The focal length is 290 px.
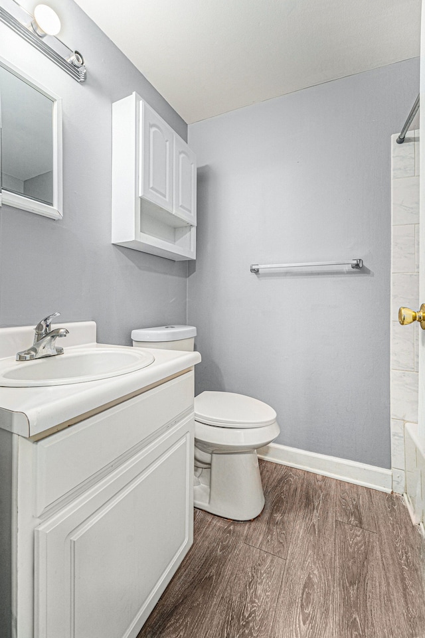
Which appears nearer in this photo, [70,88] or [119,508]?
[119,508]

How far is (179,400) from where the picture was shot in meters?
0.99

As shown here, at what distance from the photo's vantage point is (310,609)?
0.93 metres

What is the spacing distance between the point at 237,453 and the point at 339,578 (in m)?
0.54

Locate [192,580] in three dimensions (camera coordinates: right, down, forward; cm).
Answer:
(-7, 91, 102)

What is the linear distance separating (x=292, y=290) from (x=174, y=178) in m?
0.94

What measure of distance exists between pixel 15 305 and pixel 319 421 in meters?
1.62

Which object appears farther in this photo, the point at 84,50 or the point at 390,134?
the point at 390,134

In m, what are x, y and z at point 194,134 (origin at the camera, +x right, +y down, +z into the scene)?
(-0.12, -1.30, 2.05)

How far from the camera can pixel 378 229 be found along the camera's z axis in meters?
1.56

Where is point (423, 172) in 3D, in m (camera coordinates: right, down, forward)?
(0.47, -0.33, 0.66)

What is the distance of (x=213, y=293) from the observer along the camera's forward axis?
6.59 feet

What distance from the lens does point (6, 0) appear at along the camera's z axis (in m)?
0.96

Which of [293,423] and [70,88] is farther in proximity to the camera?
[293,423]

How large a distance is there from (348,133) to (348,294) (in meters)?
0.89

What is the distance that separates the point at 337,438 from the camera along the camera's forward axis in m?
1.67

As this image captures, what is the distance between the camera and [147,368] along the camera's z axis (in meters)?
0.83

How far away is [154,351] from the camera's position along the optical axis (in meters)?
1.11

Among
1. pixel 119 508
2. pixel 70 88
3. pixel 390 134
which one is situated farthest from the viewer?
pixel 390 134

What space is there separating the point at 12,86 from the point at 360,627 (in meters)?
2.04

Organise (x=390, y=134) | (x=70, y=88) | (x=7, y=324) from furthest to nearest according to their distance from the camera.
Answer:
1. (x=390, y=134)
2. (x=70, y=88)
3. (x=7, y=324)

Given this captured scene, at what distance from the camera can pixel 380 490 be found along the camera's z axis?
1.55 meters

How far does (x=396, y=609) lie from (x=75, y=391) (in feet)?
3.97
